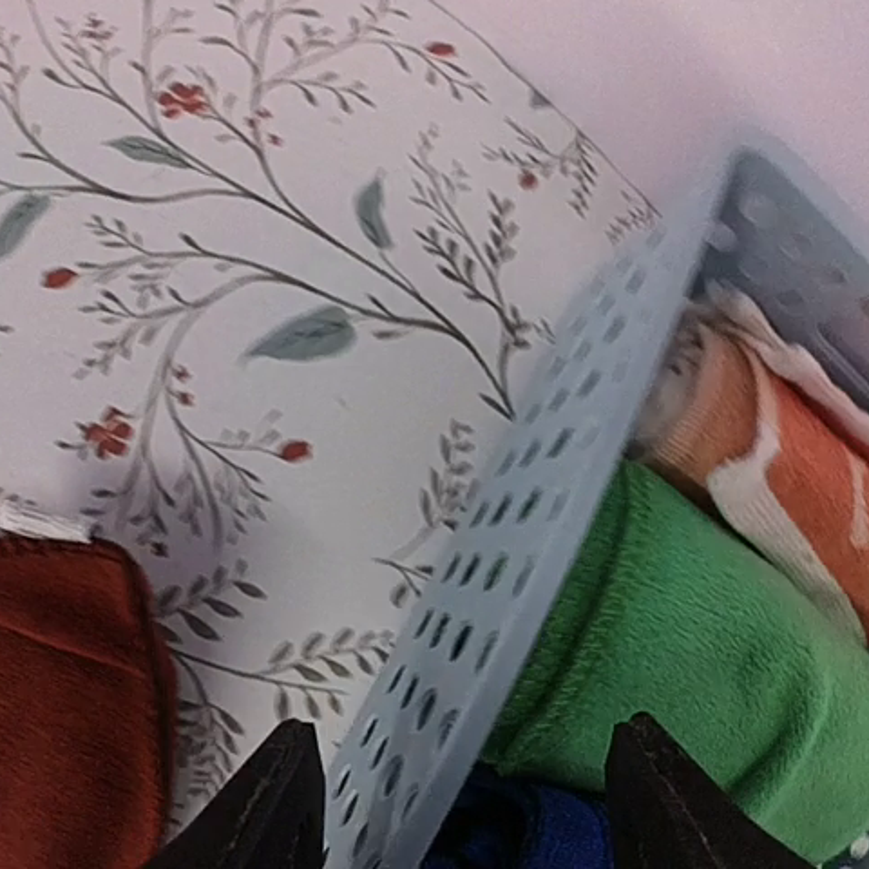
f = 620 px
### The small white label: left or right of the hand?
left

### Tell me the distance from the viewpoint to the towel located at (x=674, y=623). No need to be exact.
13cm

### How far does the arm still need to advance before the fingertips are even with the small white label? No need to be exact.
5cm

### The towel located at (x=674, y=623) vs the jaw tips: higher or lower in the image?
higher

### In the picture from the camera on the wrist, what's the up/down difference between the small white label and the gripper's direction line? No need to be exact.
up: 1cm

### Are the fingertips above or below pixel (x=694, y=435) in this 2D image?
below

